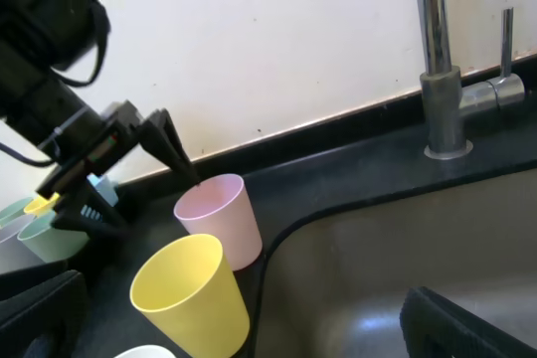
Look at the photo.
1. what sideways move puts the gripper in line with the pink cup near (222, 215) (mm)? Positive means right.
-24
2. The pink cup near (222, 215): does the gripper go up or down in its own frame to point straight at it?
down
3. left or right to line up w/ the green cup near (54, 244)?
left
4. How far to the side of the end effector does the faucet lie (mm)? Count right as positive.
+207
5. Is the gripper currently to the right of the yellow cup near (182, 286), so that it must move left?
Yes.
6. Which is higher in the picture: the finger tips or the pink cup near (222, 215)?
The pink cup near (222, 215).
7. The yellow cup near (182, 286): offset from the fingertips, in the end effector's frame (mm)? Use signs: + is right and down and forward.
-55, +130, +128
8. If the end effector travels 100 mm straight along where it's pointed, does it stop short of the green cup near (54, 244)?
Yes.
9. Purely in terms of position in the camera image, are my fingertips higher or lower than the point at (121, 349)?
Higher.
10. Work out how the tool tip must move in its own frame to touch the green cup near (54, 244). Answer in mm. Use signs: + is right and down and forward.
-255, +197, +262
